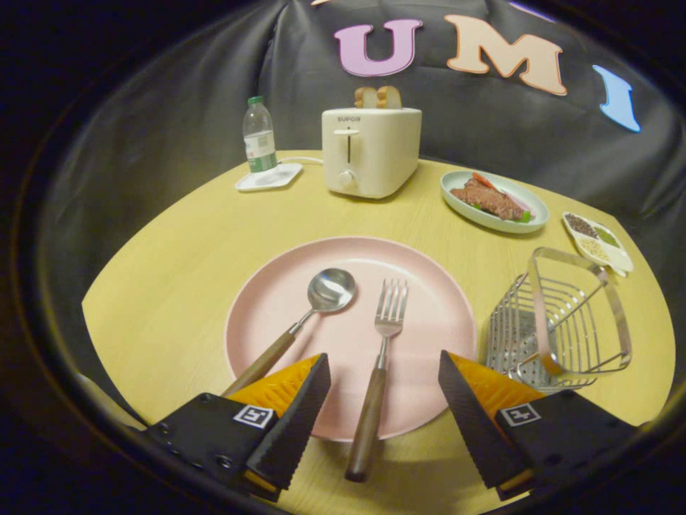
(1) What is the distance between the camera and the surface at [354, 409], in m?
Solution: roughly 0.139 m
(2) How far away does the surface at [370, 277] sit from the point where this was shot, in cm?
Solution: roughly 23.7 cm
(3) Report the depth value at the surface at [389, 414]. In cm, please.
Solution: roughly 12.9 cm
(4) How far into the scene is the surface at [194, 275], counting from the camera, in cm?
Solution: roughly 28.2 cm
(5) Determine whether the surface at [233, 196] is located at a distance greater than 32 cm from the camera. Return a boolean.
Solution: true
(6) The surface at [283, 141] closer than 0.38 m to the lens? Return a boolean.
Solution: false
